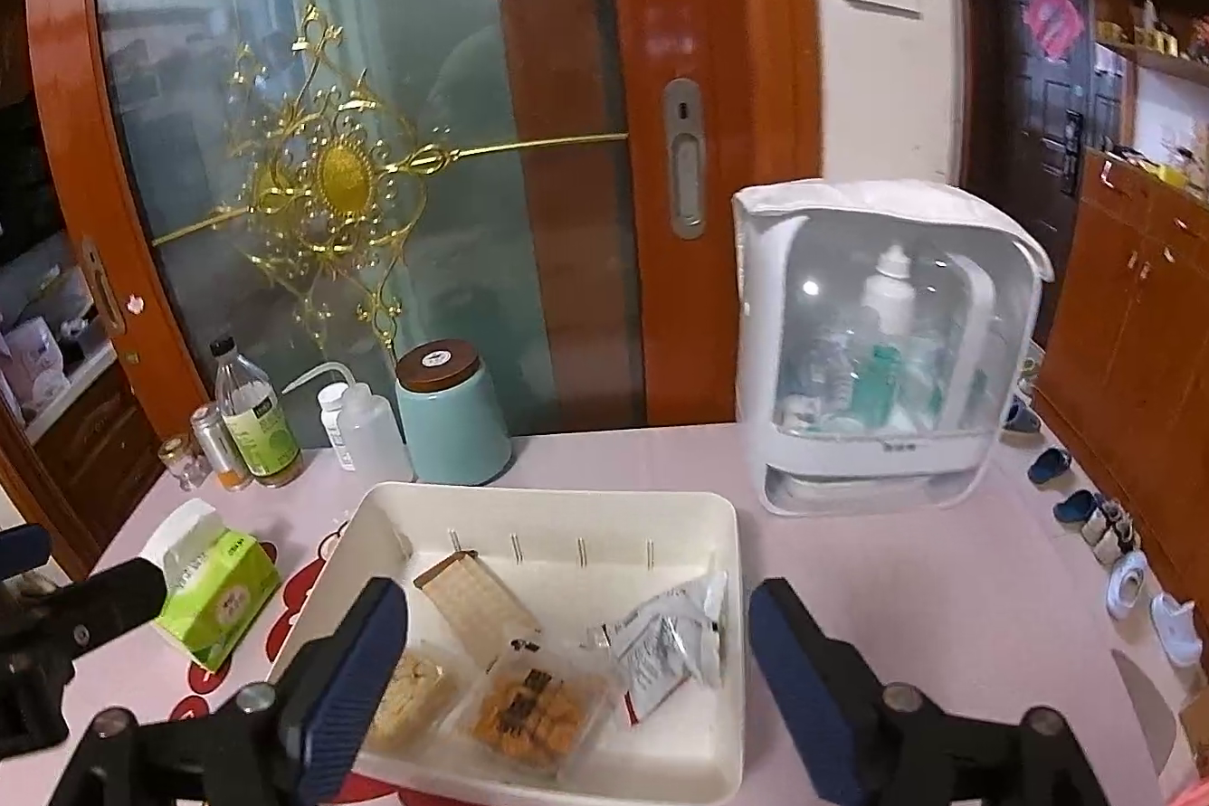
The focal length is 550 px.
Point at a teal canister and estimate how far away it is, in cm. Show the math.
Location: (452, 415)
Endpoints: (404, 427), (497, 401)
Span in the image = sqrt((497 - 404)^2 + (427 - 401)^2) = 97 px
Actual span: about 10.0 cm
Depth = focal length * actual span / span in the image = 550 * 10.0 / 97 = 56.7 cm
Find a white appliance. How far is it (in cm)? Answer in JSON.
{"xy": [890, 301], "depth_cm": 39.5}
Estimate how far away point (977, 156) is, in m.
2.121
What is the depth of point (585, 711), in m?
0.346
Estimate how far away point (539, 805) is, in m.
0.276
